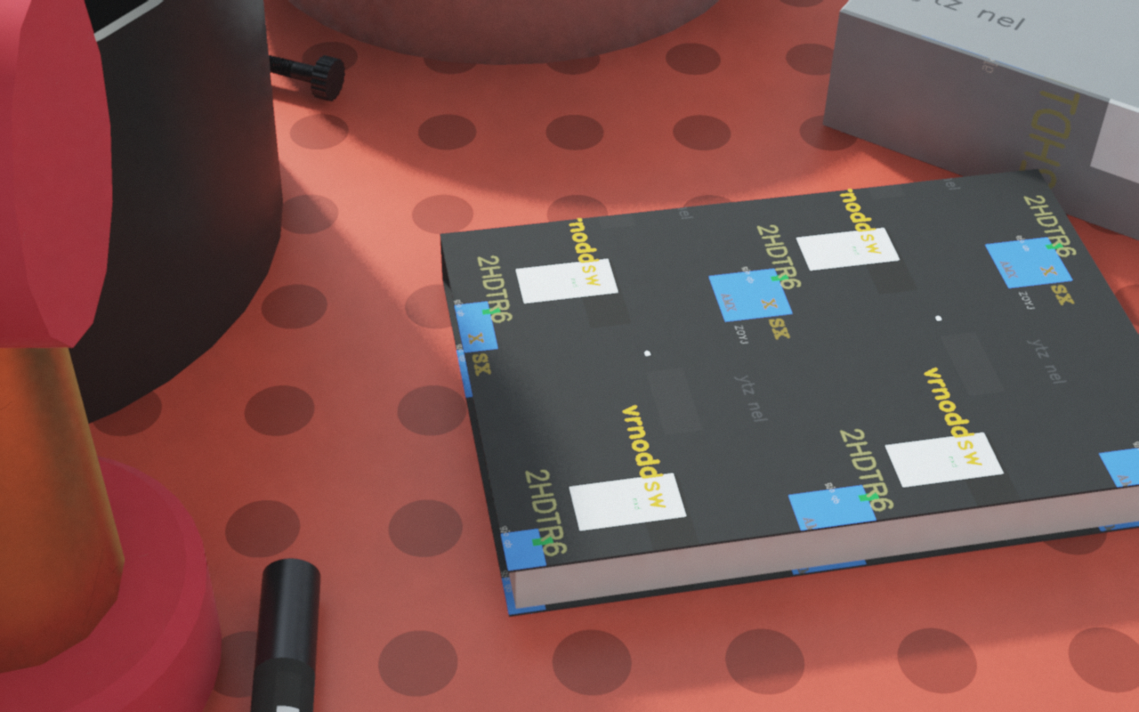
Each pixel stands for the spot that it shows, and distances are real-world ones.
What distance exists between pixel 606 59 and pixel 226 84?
17.9 centimetres

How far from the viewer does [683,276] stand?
48.1cm

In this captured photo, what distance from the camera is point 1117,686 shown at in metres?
0.41

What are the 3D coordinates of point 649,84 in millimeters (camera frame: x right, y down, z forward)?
(27, -92, 578)

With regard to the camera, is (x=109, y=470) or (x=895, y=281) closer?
(x=109, y=470)

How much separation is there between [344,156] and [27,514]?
23.4 centimetres

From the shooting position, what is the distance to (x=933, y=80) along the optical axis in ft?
1.73

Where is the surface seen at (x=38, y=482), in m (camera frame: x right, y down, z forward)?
(-0.104, 0.025, 0.334)

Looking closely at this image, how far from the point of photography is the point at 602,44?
58.2cm

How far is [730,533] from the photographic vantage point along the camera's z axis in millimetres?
415

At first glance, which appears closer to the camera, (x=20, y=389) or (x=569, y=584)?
(x=20, y=389)

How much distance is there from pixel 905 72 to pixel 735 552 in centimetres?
18.8

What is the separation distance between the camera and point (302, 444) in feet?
1.50

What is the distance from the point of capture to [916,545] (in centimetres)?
43.2

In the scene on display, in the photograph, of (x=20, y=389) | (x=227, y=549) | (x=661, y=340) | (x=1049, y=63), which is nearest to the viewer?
(x=20, y=389)

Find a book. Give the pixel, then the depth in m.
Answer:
(790, 387), 0.451 m

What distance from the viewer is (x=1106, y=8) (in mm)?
533

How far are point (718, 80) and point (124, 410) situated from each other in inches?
9.21

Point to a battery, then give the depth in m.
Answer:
[286,637], 0.396 m
